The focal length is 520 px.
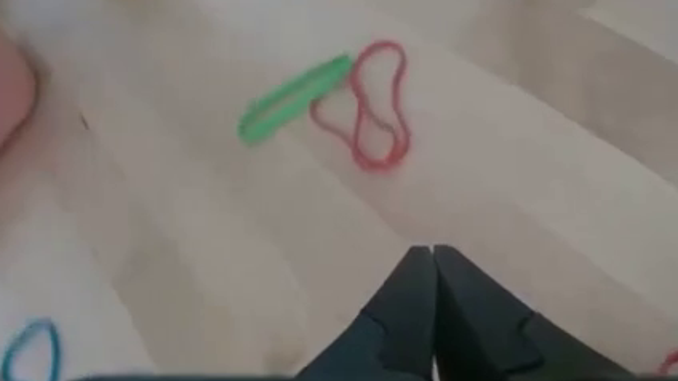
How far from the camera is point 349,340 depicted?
66mm

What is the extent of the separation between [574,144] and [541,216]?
0.121 ft

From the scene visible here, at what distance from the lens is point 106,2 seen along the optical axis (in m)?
0.439

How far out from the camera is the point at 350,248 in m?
0.262

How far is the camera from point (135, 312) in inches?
12.24

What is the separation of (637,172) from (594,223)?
0.029 metres

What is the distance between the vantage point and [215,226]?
306mm

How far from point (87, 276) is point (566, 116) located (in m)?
0.298

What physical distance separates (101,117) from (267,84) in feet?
0.466

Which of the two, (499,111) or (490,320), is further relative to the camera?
(499,111)

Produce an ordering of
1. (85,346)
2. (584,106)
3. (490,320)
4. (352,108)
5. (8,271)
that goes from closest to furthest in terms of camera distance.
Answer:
(490,320), (584,106), (352,108), (85,346), (8,271)

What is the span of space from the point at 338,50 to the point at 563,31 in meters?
0.127

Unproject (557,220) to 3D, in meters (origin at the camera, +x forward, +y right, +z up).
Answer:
(0.220, 0.096, -0.013)

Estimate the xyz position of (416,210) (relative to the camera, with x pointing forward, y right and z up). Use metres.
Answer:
(0.252, 0.038, -0.010)

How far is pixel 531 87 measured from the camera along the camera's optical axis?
0.246 metres

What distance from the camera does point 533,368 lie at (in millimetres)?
58

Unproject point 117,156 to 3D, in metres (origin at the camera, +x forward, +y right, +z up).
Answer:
(0.366, -0.150, 0.023)

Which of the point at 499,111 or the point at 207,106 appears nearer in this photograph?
the point at 499,111

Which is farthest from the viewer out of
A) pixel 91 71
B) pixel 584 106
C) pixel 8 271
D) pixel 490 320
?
pixel 91 71

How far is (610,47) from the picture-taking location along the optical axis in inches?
9.26

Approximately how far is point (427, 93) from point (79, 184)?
9.95 inches

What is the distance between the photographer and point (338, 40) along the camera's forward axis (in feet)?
1.023

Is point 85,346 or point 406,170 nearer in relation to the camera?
point 406,170
